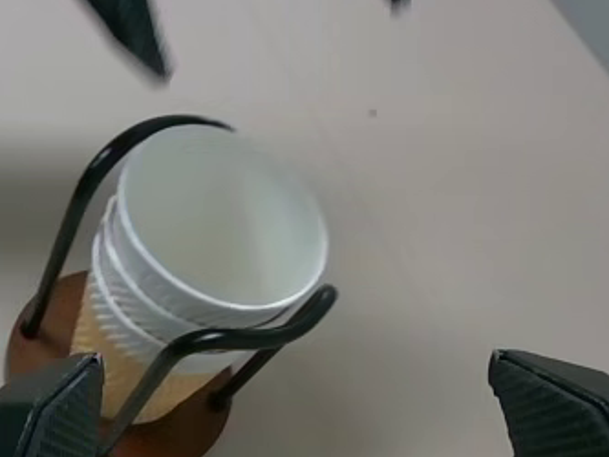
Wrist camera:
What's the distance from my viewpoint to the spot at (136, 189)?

223 millimetres

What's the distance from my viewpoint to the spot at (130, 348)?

237 millimetres

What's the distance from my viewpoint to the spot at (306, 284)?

232 millimetres

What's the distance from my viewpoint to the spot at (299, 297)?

227 millimetres

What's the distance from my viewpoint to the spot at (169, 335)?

224 millimetres

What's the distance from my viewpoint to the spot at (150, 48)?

175 millimetres

